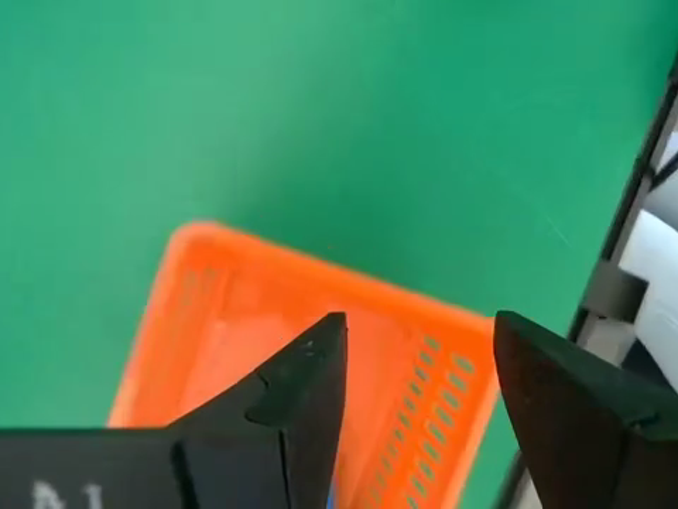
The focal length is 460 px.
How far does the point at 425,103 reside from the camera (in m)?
0.206

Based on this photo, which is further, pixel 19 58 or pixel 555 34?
pixel 555 34

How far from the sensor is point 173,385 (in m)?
0.191

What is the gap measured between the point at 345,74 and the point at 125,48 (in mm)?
87

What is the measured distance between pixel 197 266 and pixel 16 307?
8.2 centimetres

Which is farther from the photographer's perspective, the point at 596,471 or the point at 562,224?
the point at 562,224

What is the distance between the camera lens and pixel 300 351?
84mm

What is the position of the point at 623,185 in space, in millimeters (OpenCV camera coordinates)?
(150, -36, 228)

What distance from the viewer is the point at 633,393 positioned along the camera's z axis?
62 mm

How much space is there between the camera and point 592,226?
22.8cm

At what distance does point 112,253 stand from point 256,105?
84 mm

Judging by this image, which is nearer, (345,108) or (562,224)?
(345,108)

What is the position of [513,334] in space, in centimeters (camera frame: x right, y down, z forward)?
(3.5, 1.6, 8.9)

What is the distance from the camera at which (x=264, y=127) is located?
19.6 centimetres

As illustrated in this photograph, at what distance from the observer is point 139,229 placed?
193 millimetres

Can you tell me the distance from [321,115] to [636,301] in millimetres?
193

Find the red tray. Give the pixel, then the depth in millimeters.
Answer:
[239,340], 202 millimeters

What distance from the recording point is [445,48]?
0.668ft
